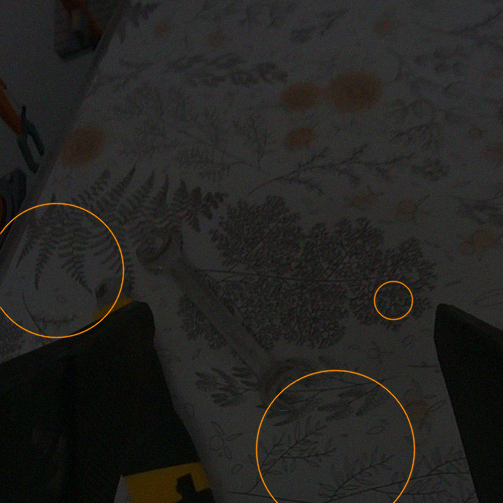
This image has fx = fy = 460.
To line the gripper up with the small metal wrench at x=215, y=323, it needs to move 4 centimetres to the left.
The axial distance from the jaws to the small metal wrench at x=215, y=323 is 6 centimetres.
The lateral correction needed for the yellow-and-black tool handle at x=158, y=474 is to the left.
